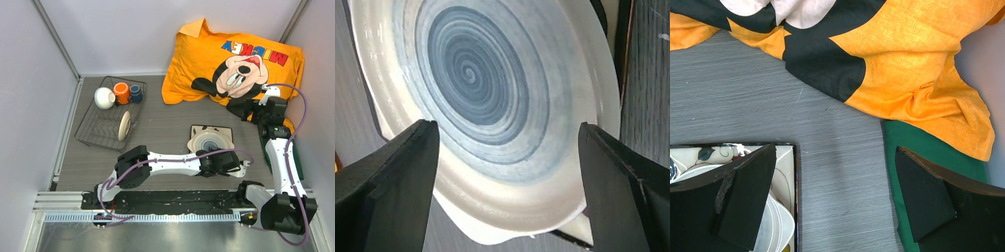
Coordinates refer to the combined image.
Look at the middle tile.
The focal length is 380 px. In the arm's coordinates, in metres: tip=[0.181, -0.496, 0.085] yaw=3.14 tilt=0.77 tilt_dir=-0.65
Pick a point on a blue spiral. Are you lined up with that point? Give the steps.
Blue spiral: pixel (472, 66)
Where the gripper would land if lowered vertically: (559, 92)
Gap right in the image ≈ -0.057 m
Gap up in the image ≈ -0.001 m
Image right, in the arm's axes = (cos(yaw), sin(yaw)) = (cos(3.14), sin(3.14)) = (-1.000, 0.002)
Image up, in the arm's axes = (-sin(yaw), cos(yaw)) = (-0.002, -1.000)
Move = gap right × image right + gap up × image up = -0.057 × (-1.000, 0.002) + (-0.001) × (-0.002, -1.000) = (0.057, 0.001) m
New position = tip + move = (0.181, -0.496) + (0.057, 0.001) = (0.238, -0.495) m
Length of the move = √(0.057² + 0.001²) = 0.057 m
Lined up (within 0.02 m)? 0.057 ≥ 0.02, so no
